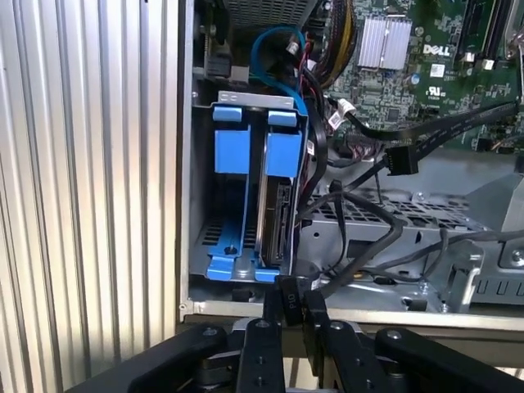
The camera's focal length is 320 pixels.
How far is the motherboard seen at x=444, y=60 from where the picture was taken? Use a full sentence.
The distance from the camera to the motherboard seen at x=444, y=60 comes out to 309 mm.
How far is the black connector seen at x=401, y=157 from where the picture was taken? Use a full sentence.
The distance from the camera to the black connector seen at x=401, y=157 comes out to 154 mm.
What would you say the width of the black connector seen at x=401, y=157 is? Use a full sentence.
To grasp the black connector seen at x=401, y=157, the gripper must open about 15 mm.
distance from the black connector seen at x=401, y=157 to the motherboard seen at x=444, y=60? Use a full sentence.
Taking depth into account, the black connector seen at x=401, y=157 and the motherboard seen at x=444, y=60 are 221 mm apart.
